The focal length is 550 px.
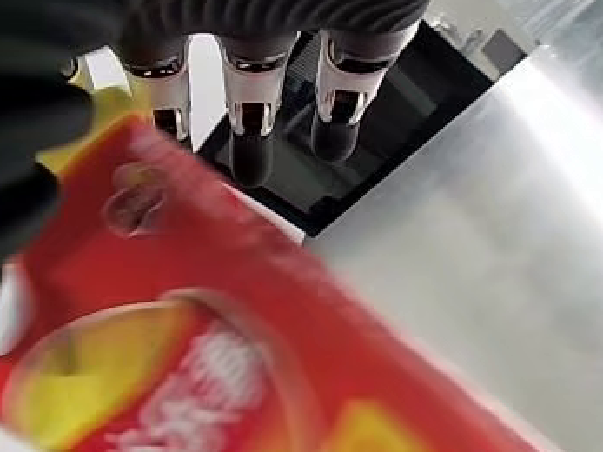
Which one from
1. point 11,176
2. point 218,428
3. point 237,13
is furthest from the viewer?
point 218,428

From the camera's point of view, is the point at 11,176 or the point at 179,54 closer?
the point at 11,176

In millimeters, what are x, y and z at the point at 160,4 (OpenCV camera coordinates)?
(-20, -31, 76)

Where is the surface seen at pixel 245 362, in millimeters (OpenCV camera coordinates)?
(-12, 30, 120)

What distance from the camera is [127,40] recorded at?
0.343ft

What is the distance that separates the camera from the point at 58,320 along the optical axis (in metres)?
0.114

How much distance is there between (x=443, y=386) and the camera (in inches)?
4.95

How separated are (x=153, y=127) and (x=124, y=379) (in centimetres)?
5.8

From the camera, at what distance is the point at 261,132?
159mm

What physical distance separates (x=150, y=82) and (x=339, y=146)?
66 millimetres

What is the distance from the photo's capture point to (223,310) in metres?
0.118

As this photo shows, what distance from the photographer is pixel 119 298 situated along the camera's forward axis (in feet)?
0.378

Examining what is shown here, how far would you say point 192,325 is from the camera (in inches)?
4.62

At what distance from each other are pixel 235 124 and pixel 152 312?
62mm

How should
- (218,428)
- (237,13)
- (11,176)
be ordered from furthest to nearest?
(218,428) → (237,13) → (11,176)

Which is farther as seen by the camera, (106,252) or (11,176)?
(106,252)

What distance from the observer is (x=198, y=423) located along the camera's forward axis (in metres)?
0.120

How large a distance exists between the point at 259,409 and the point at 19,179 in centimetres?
8.0

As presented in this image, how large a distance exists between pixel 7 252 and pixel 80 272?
0.054 metres

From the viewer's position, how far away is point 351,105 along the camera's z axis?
0.491ft

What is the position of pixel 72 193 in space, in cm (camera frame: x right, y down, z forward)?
(-4.9, -0.7, 11.2)

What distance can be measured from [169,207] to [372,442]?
0.220 ft

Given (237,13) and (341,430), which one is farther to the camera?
(341,430)
